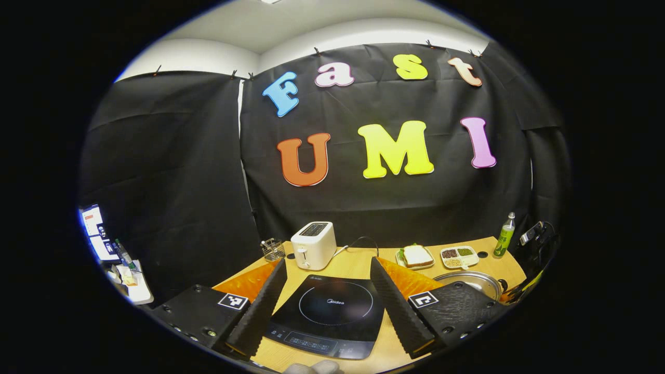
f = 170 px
farther target (the spot at (x=406, y=77), the spot at (x=316, y=250)): The spot at (x=406, y=77)
the spot at (x=430, y=241) vs the spot at (x=268, y=145) farther: The spot at (x=268, y=145)
dist the spot at (x=316, y=250) to the spot at (x=440, y=179): 65.2 centimetres
the spot at (x=340, y=304) z-depth: 32.9 centimetres
estimated 3D distance, the spot at (x=268, y=145) to the spot at (x=430, y=241): 107.3 centimetres
the spot at (x=444, y=169) camera range: 65.3 centimetres
the spot at (x=406, y=77) to the spot at (x=340, y=304) straight line: 114.1 centimetres
